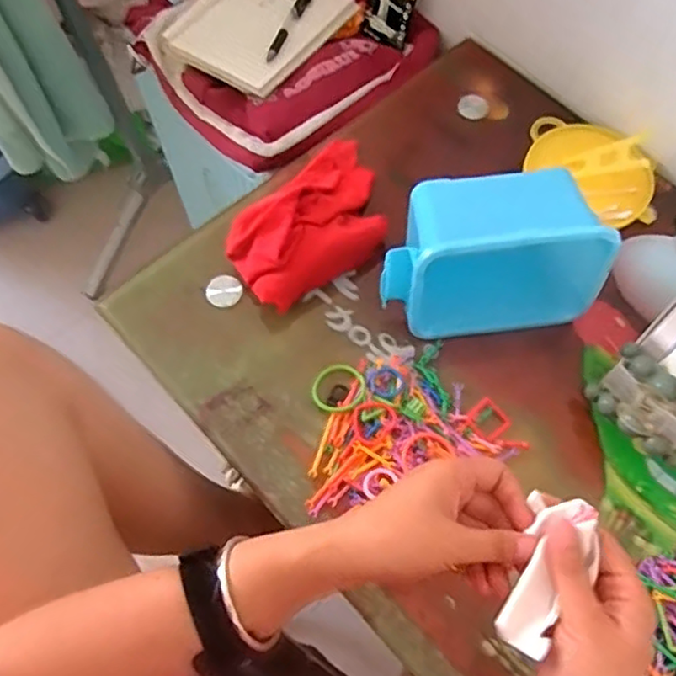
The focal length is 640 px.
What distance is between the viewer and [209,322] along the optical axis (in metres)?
0.616

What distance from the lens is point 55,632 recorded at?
13.42 inches

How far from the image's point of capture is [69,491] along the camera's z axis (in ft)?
1.458

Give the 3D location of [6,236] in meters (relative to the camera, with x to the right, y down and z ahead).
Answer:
(-0.759, -0.233, 1.486)

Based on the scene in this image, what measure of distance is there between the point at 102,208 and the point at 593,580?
1.372 m

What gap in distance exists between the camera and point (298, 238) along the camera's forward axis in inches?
23.10

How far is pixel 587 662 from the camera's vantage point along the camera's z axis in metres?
0.335

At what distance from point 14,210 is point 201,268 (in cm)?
103.1

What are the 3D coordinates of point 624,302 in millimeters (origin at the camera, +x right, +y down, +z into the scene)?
(275, -34, 610)

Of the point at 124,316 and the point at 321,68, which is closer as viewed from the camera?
the point at 124,316

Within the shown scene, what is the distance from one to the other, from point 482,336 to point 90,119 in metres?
0.776

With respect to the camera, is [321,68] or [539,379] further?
[321,68]

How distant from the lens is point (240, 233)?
0.597 meters

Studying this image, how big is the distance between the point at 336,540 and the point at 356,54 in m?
0.628

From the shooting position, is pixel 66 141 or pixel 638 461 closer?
pixel 638 461

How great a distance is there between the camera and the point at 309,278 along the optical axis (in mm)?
602

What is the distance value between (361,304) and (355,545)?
0.308 m

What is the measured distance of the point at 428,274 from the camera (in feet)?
1.705

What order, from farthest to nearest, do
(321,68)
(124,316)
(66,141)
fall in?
(66,141)
(321,68)
(124,316)

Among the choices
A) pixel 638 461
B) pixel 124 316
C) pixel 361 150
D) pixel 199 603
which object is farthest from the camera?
pixel 361 150

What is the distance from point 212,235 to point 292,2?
362mm

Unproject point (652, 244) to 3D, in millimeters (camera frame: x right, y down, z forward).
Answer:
(317, -94, 639)

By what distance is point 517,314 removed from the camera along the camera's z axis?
583mm
